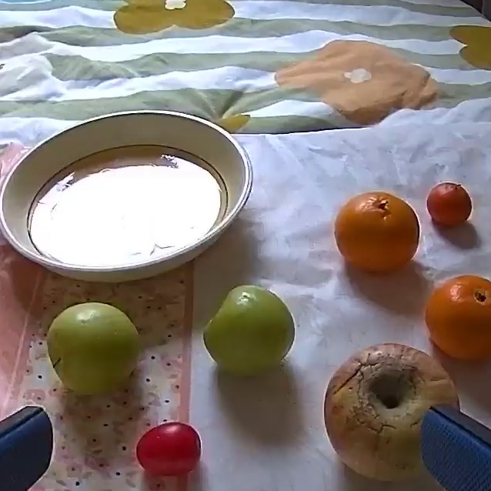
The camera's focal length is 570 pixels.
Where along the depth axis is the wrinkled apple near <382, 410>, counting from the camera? 11 inches
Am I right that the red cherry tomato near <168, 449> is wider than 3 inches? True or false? false
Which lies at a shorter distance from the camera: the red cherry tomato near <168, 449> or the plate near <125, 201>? the red cherry tomato
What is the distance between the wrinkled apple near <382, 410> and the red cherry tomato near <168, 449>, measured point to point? 4 inches
